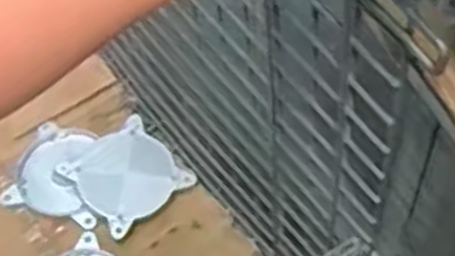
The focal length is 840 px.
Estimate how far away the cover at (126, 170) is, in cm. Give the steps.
Edge pixels: (84, 206), (165, 145)
Actual span ~ 14.7 cm
Apparent span = sqrt((165 - 84)**2 + (206 - 145)**2) = 101 px
Distance from the camera = focal length * actual span / apparent span = 840 * 14.7 / 101 = 122.3 cm
